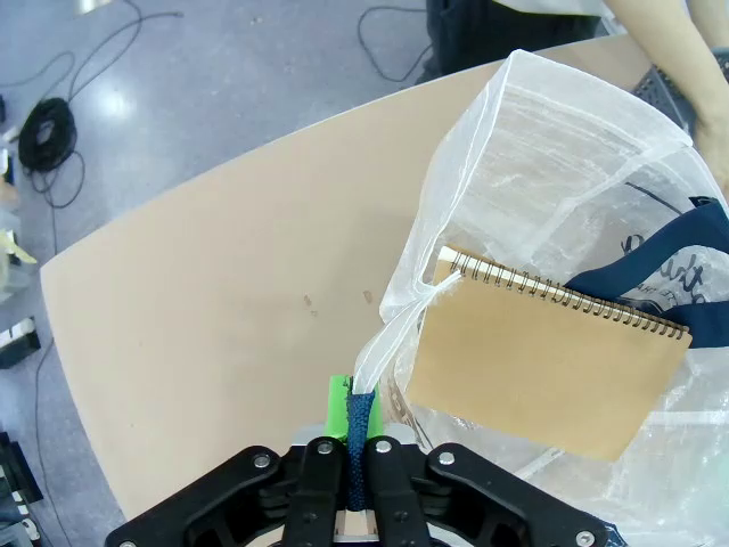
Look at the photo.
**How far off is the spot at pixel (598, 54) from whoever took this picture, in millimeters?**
413

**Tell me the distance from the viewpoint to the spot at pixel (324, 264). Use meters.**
0.397

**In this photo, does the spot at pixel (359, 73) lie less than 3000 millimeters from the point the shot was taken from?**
yes

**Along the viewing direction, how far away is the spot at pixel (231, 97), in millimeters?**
1364

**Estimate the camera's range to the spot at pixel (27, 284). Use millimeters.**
1387

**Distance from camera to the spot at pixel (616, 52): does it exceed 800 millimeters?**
no

